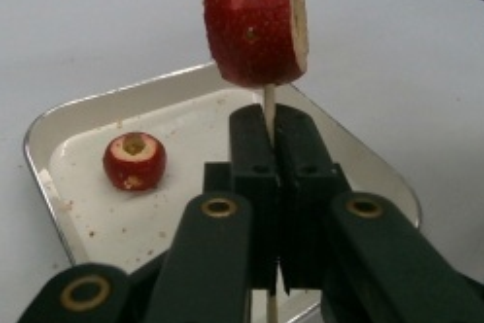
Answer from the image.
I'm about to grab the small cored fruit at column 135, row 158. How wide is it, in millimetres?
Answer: Around 27 mm
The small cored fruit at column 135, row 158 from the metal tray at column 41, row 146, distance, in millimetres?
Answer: Around 51 mm
